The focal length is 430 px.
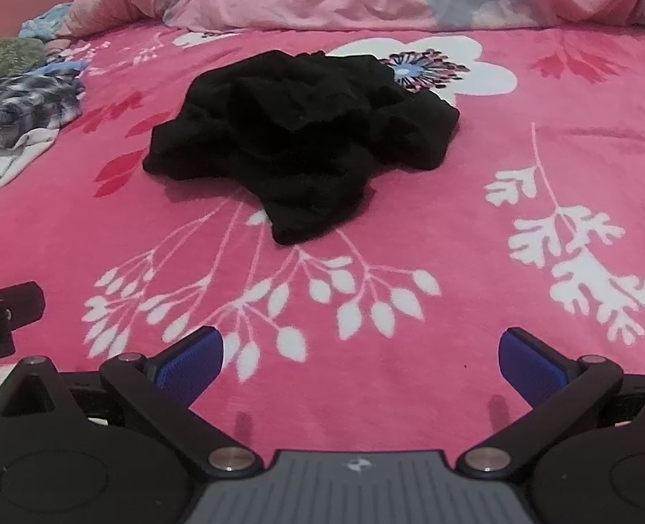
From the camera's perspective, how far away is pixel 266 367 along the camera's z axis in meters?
0.199

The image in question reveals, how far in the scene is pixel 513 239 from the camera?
226mm

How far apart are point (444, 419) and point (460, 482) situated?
0.122 m

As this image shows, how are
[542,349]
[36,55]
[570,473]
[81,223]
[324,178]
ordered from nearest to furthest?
[570,473], [542,349], [324,178], [81,223], [36,55]

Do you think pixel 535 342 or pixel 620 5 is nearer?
pixel 535 342

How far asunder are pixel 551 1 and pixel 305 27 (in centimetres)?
35.7

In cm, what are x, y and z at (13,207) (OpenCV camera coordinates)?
(-32.5, -4.8, 36.8)

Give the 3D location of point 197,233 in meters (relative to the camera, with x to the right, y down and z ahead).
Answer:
(-0.083, -0.018, 0.281)

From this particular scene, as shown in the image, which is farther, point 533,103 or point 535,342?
point 533,103

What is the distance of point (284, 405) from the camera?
184 mm

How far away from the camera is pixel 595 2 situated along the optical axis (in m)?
0.432

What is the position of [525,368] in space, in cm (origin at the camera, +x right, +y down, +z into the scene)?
(5.6, 3.1, 11.0)

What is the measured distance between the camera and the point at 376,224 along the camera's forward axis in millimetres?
256

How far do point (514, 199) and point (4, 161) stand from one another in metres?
0.573

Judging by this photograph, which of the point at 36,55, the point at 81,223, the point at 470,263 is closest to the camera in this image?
the point at 470,263

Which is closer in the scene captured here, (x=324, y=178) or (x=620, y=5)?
(x=324, y=178)

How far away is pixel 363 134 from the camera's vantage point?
0.265m

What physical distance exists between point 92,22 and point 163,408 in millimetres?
1239

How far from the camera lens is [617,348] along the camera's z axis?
0.165 m

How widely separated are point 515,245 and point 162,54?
667 mm

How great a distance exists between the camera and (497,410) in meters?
0.162

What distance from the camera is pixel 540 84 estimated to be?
364mm

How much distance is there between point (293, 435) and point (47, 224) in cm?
29.8
